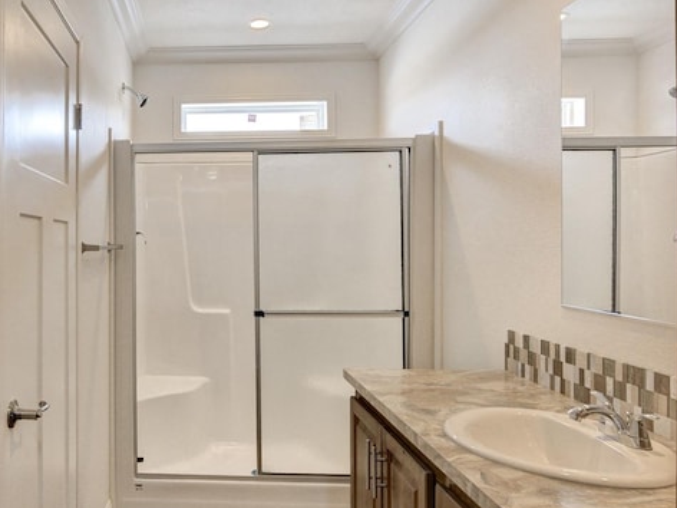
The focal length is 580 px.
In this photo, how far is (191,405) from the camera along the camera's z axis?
12.0ft

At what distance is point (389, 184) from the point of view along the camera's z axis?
287 cm

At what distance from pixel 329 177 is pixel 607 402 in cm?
176

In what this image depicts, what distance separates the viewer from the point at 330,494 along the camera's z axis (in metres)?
2.82

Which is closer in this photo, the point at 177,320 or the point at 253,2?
the point at 253,2

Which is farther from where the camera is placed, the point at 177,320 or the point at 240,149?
the point at 177,320

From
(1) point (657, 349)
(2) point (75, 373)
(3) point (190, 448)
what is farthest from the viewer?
(3) point (190, 448)

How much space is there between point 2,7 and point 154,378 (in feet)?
9.30

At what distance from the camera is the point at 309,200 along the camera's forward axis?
286cm

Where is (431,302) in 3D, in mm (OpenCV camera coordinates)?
(448, 232, 2812)

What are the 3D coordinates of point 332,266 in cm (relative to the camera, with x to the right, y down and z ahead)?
(-3, 6, 287)

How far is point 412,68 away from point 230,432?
2.41 meters

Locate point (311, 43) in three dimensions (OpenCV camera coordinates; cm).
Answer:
(-17, -138, 376)

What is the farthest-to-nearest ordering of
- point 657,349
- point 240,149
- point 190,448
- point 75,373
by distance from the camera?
point 190,448, point 240,149, point 75,373, point 657,349

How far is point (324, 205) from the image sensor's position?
9.39 ft

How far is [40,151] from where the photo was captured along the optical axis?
1.65m

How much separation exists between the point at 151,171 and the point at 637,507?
3296 millimetres

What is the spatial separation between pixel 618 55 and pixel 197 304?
9.81 feet

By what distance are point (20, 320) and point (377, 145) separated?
1.82 metres

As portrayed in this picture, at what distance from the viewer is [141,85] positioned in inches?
152

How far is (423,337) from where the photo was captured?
282cm

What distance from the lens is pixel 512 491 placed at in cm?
109
